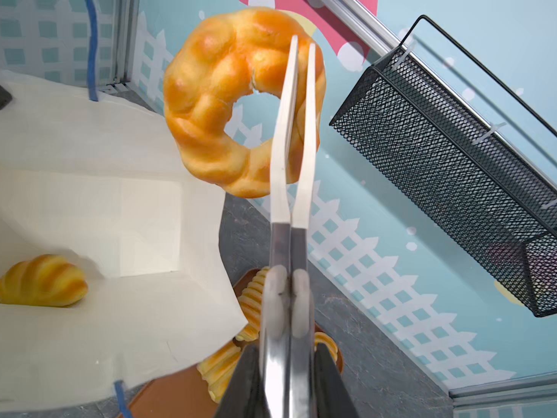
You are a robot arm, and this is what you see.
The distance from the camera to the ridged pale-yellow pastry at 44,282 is 28.2 cm.
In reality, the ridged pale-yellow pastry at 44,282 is 5.3 cm wide.
